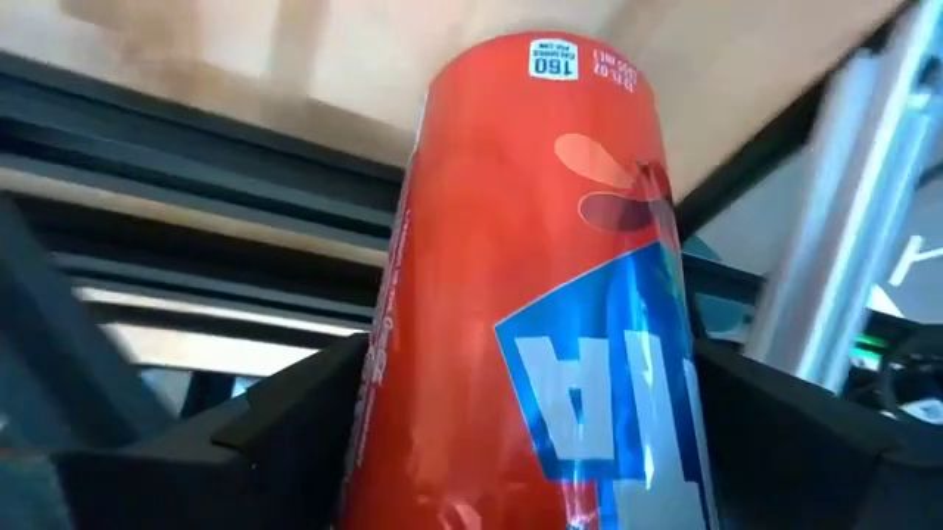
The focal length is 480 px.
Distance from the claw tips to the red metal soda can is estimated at 1.6 in.
